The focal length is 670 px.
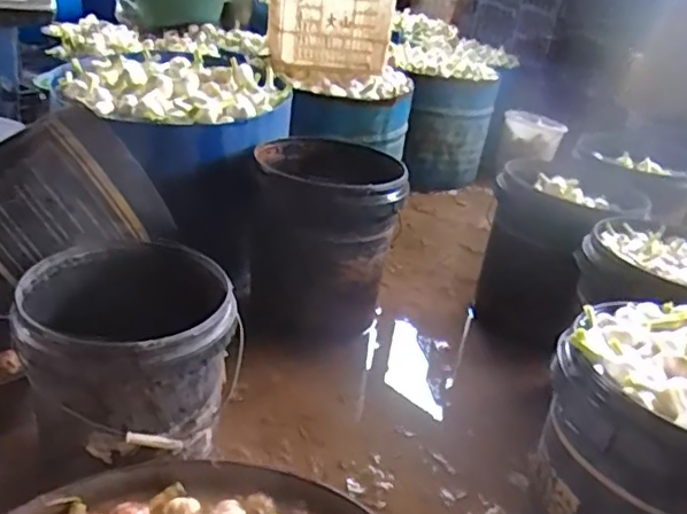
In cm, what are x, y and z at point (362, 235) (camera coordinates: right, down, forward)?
(4.3, -4.8, 151.3)

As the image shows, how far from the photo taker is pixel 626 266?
1.33 metres

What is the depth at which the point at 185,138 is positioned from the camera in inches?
63.81

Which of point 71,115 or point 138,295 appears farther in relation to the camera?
point 71,115

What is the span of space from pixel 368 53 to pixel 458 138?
2.631 feet

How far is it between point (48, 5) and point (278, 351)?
41.96 inches

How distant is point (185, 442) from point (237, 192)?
69.8 cm

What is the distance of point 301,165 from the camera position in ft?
5.97

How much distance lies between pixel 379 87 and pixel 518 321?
88.3 cm

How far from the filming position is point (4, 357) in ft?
3.68

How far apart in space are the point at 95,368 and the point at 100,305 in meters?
0.28

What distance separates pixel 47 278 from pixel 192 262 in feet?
0.77

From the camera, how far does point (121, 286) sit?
3.793 ft

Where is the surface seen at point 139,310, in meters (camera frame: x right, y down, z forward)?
(-0.360, 0.094, 1.185)

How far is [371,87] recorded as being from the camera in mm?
2162

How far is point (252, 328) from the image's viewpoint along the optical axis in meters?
1.59

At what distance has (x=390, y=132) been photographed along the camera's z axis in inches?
88.81

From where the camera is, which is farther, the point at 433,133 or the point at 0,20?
the point at 433,133

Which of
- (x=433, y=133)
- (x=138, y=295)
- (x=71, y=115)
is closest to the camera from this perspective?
(x=138, y=295)

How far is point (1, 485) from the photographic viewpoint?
1028mm

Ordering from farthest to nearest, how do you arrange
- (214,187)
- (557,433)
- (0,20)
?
(0,20) > (214,187) > (557,433)

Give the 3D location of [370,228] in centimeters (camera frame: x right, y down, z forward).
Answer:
(6.0, -6.3, 149.2)

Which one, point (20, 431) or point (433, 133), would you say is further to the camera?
point (433, 133)
